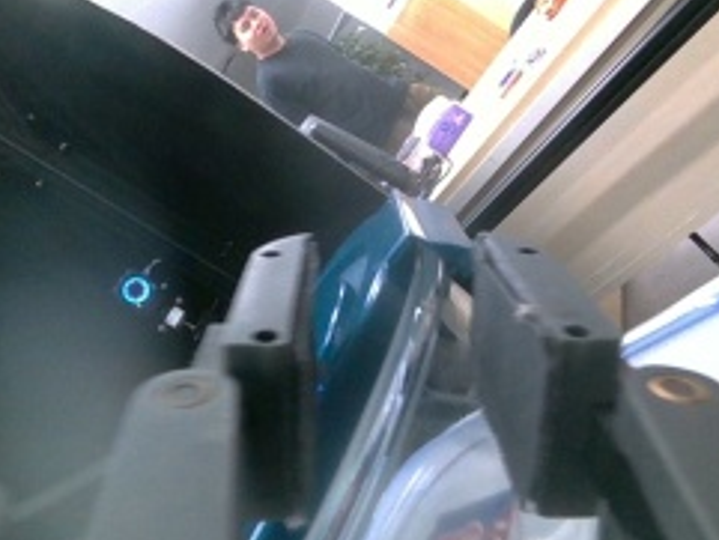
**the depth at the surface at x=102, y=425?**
50.7 in

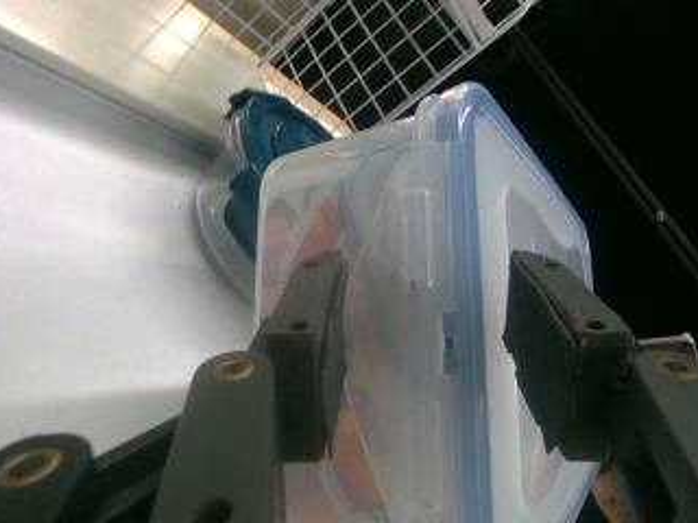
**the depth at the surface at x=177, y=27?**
14.6 in

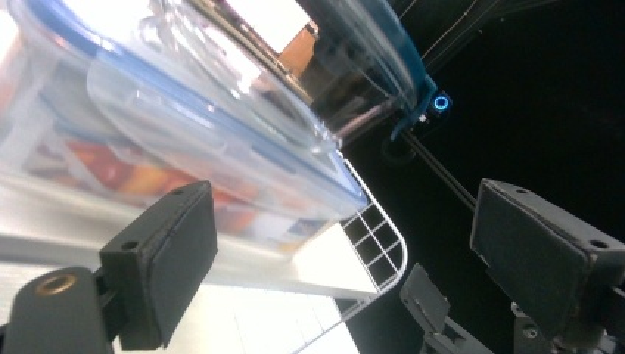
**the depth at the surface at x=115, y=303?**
2.4 in

